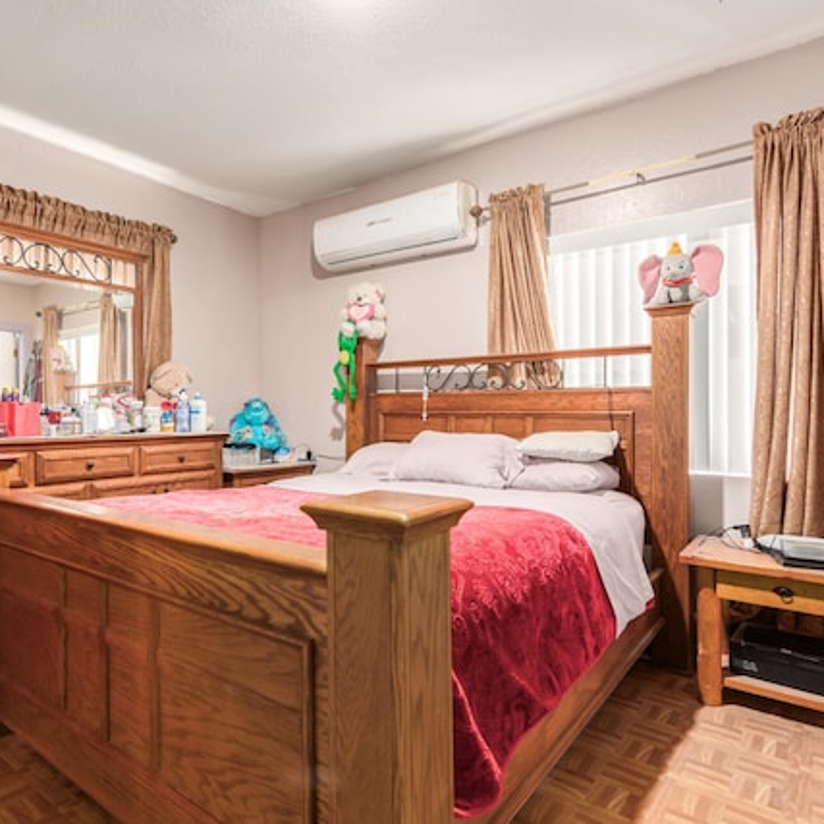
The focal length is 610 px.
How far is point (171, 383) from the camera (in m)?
3.635
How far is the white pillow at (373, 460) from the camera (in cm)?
319.1
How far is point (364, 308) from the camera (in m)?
3.668
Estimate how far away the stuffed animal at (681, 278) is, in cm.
255.9
